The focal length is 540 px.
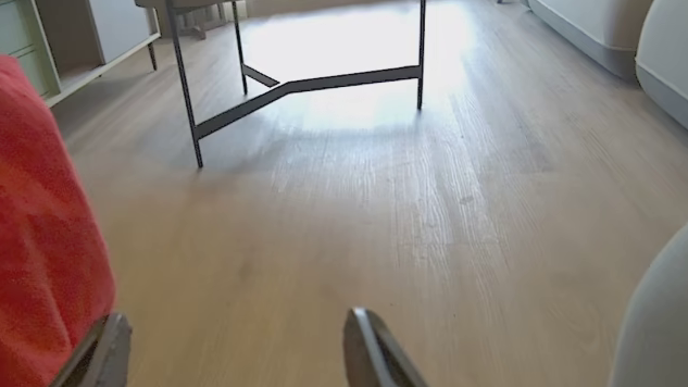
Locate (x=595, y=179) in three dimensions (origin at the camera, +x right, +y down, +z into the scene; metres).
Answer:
(0.500, -0.023, 1.218)

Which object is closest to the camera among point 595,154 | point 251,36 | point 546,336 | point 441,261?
point 546,336

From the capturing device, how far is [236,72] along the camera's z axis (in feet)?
7.59

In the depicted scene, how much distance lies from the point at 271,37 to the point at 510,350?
230.5 centimetres

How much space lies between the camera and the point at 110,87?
2355mm

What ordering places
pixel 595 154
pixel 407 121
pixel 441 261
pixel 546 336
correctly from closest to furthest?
pixel 546 336, pixel 441 261, pixel 595 154, pixel 407 121

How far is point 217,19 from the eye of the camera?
3.35 metres

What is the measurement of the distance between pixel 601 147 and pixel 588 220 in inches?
12.87

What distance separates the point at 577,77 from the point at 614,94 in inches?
6.64

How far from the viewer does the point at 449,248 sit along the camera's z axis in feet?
3.39

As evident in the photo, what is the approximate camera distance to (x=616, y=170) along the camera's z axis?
1.24m

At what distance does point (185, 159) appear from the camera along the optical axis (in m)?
1.51

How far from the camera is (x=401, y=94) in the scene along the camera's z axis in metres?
1.81

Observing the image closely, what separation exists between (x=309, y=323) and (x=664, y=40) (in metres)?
1.08

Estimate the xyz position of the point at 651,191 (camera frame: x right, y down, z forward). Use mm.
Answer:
(578, 1, 1160)

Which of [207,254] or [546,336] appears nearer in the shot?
[546,336]

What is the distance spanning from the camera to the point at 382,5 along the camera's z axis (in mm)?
3115

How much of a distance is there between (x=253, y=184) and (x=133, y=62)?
1793mm

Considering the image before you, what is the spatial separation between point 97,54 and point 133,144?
568 millimetres

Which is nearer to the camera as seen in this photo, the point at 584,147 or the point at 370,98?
the point at 584,147

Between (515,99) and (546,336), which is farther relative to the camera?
(515,99)

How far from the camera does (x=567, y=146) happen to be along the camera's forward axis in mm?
1373

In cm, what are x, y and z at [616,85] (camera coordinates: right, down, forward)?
(74.0, -29.4, 168.8)
